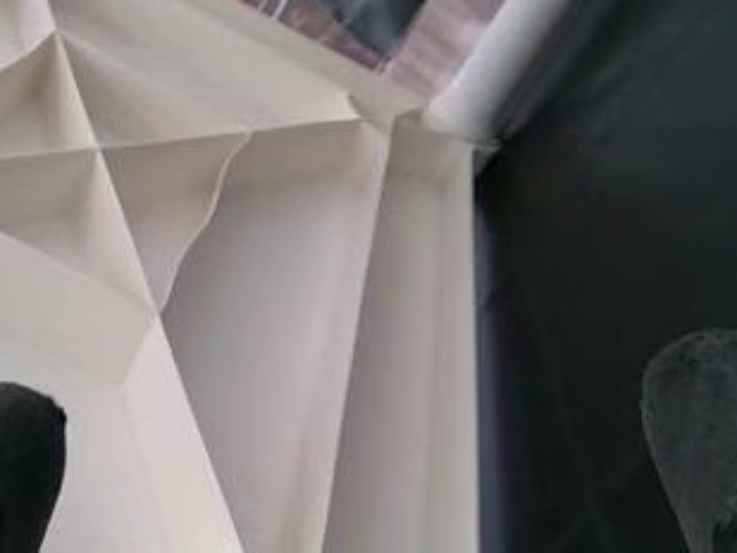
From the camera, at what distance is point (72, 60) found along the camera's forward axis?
419 millimetres

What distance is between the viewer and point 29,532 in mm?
85

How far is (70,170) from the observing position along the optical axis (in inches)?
12.71

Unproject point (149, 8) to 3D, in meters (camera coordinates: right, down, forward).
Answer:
(-0.132, -0.161, 0.554)

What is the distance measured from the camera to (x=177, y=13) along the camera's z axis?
561 mm

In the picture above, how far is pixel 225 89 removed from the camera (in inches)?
21.95

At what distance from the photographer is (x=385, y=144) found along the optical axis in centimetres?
57.3

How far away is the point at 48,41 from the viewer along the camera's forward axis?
404 mm

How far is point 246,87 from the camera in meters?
0.560

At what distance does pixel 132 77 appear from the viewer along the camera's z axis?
438 millimetres
